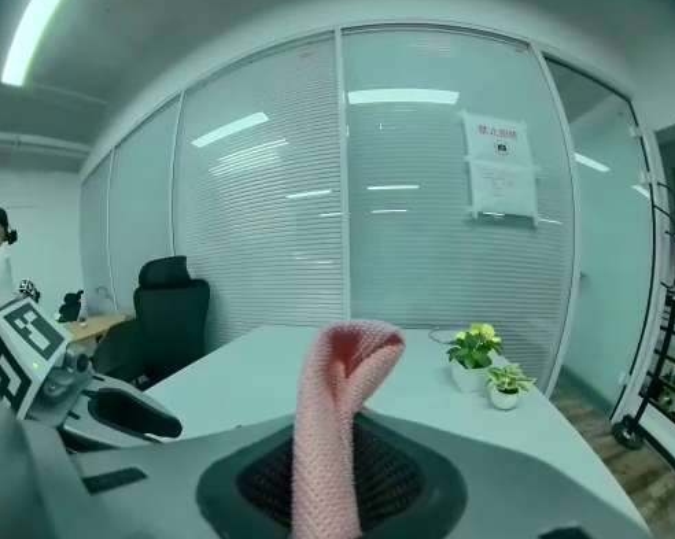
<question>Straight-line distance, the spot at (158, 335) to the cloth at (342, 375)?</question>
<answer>Estimated: 1.281 m.</answer>
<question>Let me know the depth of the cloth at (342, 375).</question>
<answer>The depth is 0.092 m.</answer>
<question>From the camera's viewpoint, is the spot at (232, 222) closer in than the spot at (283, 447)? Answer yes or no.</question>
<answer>No.</answer>
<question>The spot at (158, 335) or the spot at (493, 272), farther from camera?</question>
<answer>Farther: the spot at (158, 335)</answer>
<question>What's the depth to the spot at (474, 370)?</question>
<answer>Roughly 0.350 m.</answer>
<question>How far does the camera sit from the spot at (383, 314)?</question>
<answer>I'd estimate 0.859 m.</answer>
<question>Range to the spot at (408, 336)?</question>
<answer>0.729 m or so.</answer>
